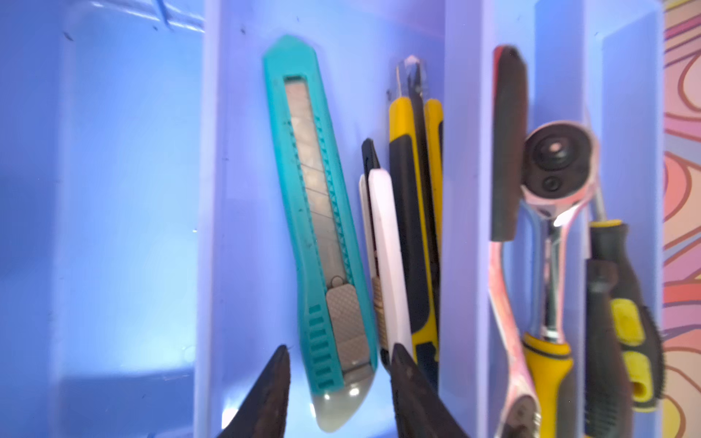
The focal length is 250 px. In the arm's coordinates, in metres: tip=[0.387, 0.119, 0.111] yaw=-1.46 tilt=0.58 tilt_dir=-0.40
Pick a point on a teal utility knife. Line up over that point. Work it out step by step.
Teal utility knife: at (314, 212)
Going straight down, the gripper lands at: (328, 349)
Gap right in the image ≈ -0.004 m
Gap up in the image ≈ 0.053 m
Image right, in the arm's axes = (cos(yaw), sin(yaw)) = (cos(-1.46), sin(-1.46)) = (0.111, -0.994)
Image up, in the arm's axes = (-sin(yaw), cos(yaw)) = (0.994, 0.111)
Move = gap right × image right + gap up × image up = -0.004 × (0.111, -0.994) + 0.053 × (0.994, 0.111) = (0.052, 0.010) m
Target = tip + move = (0.387, 0.119) + (0.052, 0.010) = (0.439, 0.129) m
Length of the move = √(0.052² + 0.010²) = 0.053 m
Lined up to begin with (within 0.02 m)? 0.053 ≥ 0.02, so no
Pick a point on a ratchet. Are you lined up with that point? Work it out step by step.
Ratchet: at (557, 159)
Going straight down, the gripper lands at: (328, 349)
Gap right in the image ≈ 0.085 m
Gap up in the image ≈ 0.072 m
Image right, in the arm's axes = (cos(yaw), sin(yaw)) = (cos(-1.46), sin(-1.46)) = (0.111, -0.994)
Image up, in the arm's axes = (-sin(yaw), cos(yaw)) = (0.994, 0.111)
Move = gap right × image right + gap up × image up = 0.085 × (0.111, -0.994) + 0.072 × (0.994, 0.111) = (0.081, -0.076) m
Target = tip + move = (0.387, 0.119) + (0.081, -0.076) = (0.468, 0.043) m
Length of the move = √(0.081² + (-0.076)²) = 0.111 m
Lined up (within 0.02 m)? 0.111 ≥ 0.02, so no
